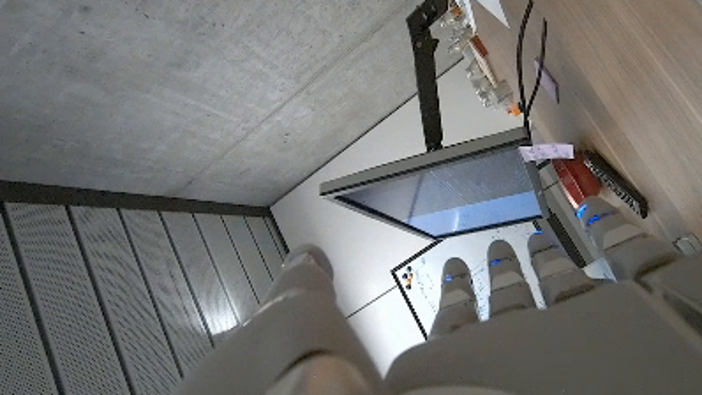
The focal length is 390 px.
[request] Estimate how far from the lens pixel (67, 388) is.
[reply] 1.29 m
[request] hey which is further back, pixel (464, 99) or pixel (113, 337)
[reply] pixel (464, 99)
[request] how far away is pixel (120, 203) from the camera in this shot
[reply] 1.83 m
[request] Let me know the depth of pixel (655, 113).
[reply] 0.36 m
